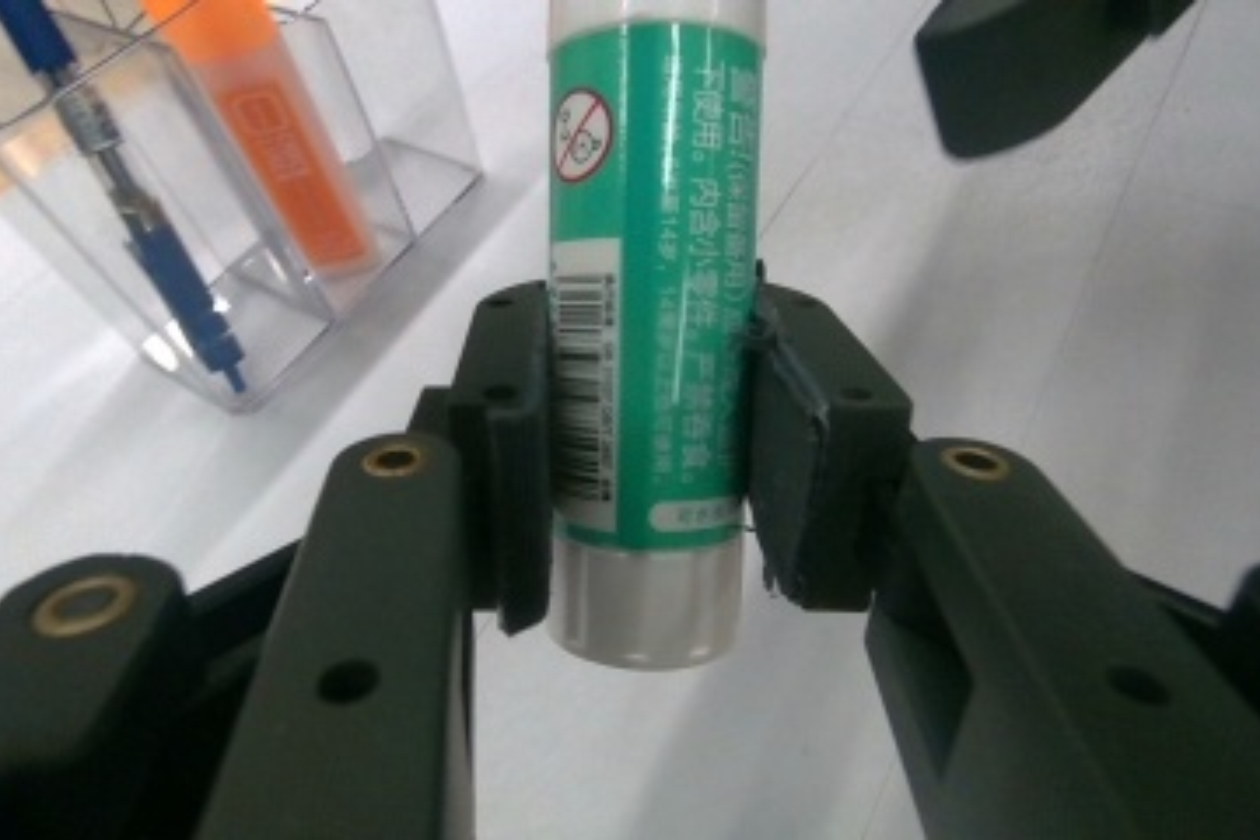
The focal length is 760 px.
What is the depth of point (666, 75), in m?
0.089
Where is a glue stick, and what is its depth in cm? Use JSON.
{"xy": [635, 169], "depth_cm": 9.0}
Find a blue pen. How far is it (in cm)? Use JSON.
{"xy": [155, 246], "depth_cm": 18.8}
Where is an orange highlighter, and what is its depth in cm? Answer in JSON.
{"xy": [222, 36], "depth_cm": 17.8}
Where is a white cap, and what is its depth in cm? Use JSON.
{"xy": [645, 603], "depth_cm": 9.9}
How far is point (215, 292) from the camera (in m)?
0.209
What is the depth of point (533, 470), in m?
0.084
